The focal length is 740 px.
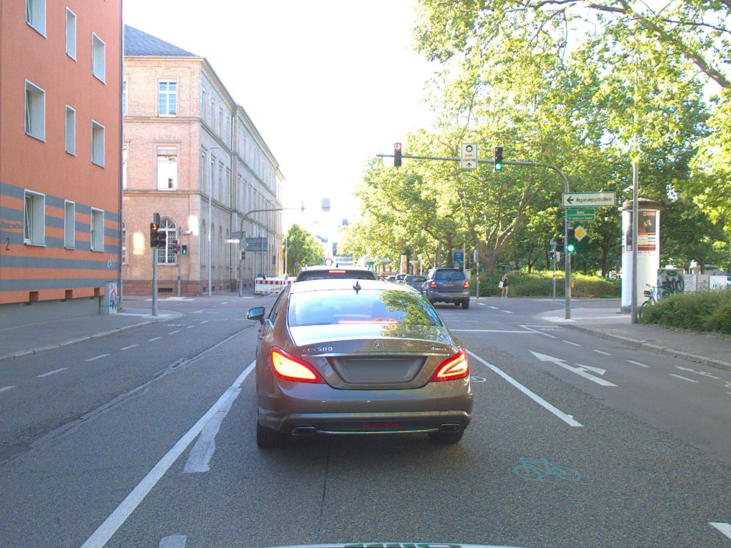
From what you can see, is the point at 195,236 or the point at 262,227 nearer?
the point at 195,236

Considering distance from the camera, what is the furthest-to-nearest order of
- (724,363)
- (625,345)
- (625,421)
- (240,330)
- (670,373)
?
(240,330) > (625,345) > (724,363) > (670,373) > (625,421)

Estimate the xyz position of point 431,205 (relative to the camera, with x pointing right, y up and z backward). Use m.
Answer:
(5.82, 5.82, -65.69)

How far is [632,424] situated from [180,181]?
129 ft

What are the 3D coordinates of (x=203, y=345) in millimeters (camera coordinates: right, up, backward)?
(-3518, -1470, -16056)

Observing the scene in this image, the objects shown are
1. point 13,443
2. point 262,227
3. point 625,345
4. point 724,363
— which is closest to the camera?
point 13,443

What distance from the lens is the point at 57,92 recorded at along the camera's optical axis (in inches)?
834

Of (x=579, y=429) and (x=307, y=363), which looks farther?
(x=579, y=429)

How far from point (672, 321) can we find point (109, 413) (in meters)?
16.8

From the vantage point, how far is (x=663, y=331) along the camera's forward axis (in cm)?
1952

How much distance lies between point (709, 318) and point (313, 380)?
609 inches

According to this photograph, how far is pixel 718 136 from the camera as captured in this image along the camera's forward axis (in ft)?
56.2

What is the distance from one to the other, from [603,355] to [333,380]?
10.4 m

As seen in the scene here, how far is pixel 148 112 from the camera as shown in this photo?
43995 millimetres

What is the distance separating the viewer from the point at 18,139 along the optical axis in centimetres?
1869

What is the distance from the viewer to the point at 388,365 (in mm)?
5760

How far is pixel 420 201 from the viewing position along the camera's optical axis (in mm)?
65769

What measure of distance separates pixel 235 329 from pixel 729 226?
15.3m

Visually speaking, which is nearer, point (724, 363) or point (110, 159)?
point (724, 363)

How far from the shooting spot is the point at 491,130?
148ft

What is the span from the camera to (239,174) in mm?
57954

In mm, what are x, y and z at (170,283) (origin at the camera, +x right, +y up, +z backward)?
(-11673, -522, -44066)

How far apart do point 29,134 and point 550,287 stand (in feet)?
118
